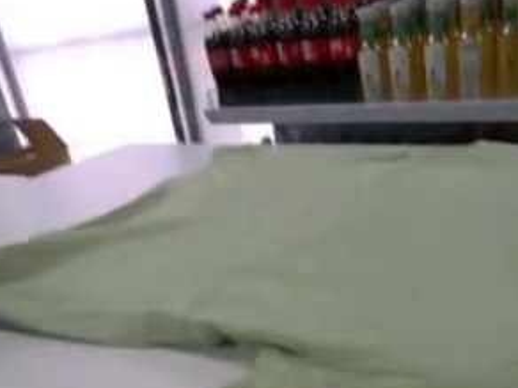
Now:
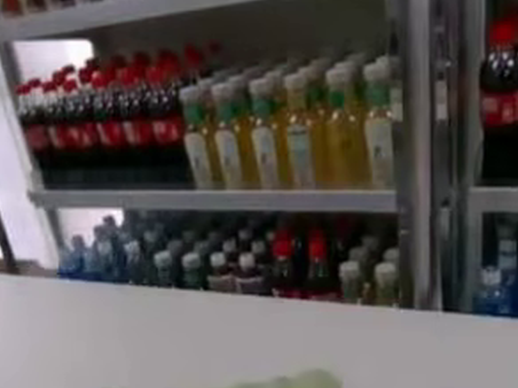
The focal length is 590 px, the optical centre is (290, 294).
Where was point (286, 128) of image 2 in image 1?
[458, 42]
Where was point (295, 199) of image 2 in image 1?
[461, 109]
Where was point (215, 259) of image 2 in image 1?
hidden
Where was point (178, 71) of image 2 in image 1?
out of view
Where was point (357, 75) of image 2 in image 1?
out of view
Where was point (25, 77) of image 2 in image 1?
[182, 16]
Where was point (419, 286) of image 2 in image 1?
out of view
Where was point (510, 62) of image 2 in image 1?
out of view
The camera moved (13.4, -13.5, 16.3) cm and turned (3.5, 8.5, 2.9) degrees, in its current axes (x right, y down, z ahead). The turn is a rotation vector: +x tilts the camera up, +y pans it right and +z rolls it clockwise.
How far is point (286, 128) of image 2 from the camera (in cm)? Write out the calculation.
In image 1: (458, 42)
Lens distortion: small
Without the rotation = (458, 42) rotated by (-3.5, -8.5, -2.9) degrees = (353, 84)
Shift in x = 353 − 286 = 67 px
Pixels from centre = 353 − 290 = 63 px
Depth = (focal length × move right − pixels from centre × move ahead) / shift = (590 × 13.4 − 63 × 16.3) / 67 = (7906 − 1026.9) / 67 = 6879.1 / 67 = 102.7 cm
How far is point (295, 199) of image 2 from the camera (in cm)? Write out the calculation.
In image 1: (461, 109)
Lens distortion: small
Without the rotation = (461, 109) rotated by (-3.5, -8.5, -2.9) degrees = (359, 147)
Shift in x = 359 − 295 = 64 px
Pixels from centre = 359 − 290 = 69 px
Depth = (focal length × move right − pixels from centre × move ahead) / shift = (590 × 13.4 − 69 × 16.3) / 64 = (7906 − 1124.7) / 64 = 6781.3 / 64 = 106.0 cm
